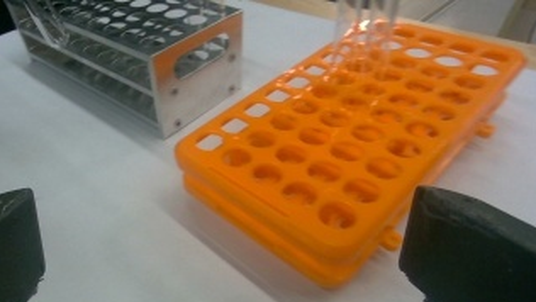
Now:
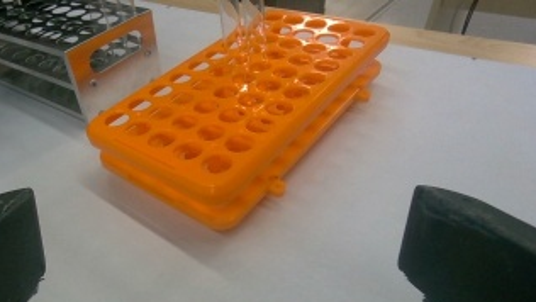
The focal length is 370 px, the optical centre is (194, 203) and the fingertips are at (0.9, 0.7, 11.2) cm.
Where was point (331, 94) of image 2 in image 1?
[463, 132]
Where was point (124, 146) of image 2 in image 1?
[221, 177]
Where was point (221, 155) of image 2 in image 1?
[341, 203]
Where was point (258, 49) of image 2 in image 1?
[366, 66]
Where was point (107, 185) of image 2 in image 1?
[188, 210]
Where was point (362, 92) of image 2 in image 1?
[484, 126]
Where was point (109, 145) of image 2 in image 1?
[201, 172]
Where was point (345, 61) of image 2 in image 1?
[477, 93]
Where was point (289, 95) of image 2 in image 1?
[413, 132]
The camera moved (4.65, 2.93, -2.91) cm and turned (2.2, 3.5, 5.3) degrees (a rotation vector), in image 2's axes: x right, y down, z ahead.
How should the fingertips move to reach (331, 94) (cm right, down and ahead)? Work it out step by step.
Same point in image 1: (463, 132)
Lens distortion: small
Without the rotation = (463, 132) rotated by (-2.2, -3.5, -5.3) degrees = (421, 127)
Parallax in x = 421 − 331 = 90 px
Pixels from centre = 421 − 194 = 227 px
Depth = (focal length × move right − pixels from centre × move ahead) ÷ parallax = (370 × 4.65 − 227 × (-2.91)) ÷ 90 = (1720.5 − (-660.57)) ÷ 90 = 2381.07 ÷ 90 = 26.5 cm
Right of the camera = (x − centre x) × depth ÷ focal length = (331 − 194) × 26.5 ÷ 370 = 9.8 cm
Down from the camera = (y − centre y) × depth ÷ focal length = (94 − 203) × 26.5 ÷ 370 = -7.8 cm
Offset = (right, down, depth) − fingertips = (9.8, -7.8, 26.5) − (0.9, 0.7, 11.2) = (8.9, -8.5, 15.3) cm
Would the fingertips close on that exact spot? no
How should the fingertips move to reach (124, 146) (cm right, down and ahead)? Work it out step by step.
Same point in image 1: (221, 177)
Lens distortion: small
Without the rotation = (221, 177) rotated by (-2.2, -3.5, -5.3) degrees = (196, 190)
Parallax in x = 196 − 124 = 72 px
Pixels from centre = 196 − 194 = 2 px
Depth = (focal length × move right − pixels from centre × move ahead) ÷ parallax = (370 × 4.65 − 2 × (-2.91)) ÷ 72 = (1720.5 − (-5.82)) ÷ 72 = 1726.32 ÷ 72 = 24.0 cm
Right of the camera = (x − centre x) × depth ÷ focal length = (124 − 194) × 24.0 ÷ 370 = -4.5 cm
Down from the camera = (y − centre y) × depth ÷ focal length = (146 − 203) × 24.0 ÷ 370 = -3.7 cm
Offset = (right, down, depth) − fingertips = (-4.5, -3.7, 24.0) − (0.9, 0.7, 11.2) = (-5.4, -4.4, 12.8) cm
Would the fingertips close on that exact spot? no
